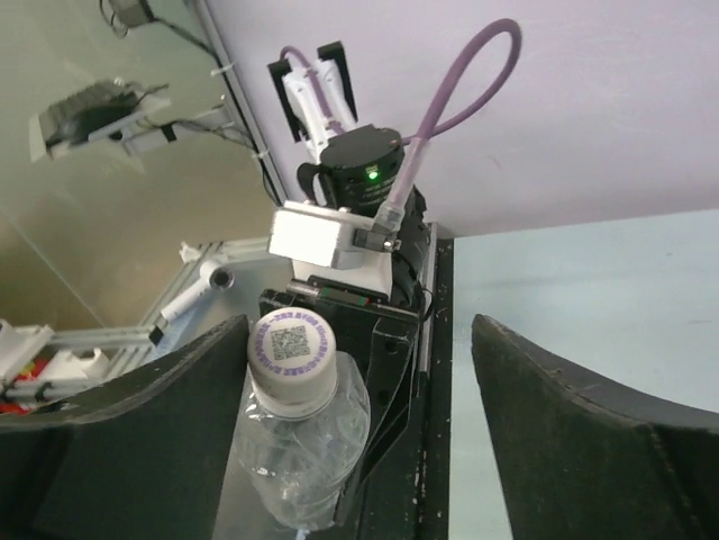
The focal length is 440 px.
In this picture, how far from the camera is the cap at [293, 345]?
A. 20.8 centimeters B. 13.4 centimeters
B
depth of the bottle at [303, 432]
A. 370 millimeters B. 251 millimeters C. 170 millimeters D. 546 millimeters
C
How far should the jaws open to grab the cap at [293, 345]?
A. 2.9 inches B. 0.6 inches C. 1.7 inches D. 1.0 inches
D
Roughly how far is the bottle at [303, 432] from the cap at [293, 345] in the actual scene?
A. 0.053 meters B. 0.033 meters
A
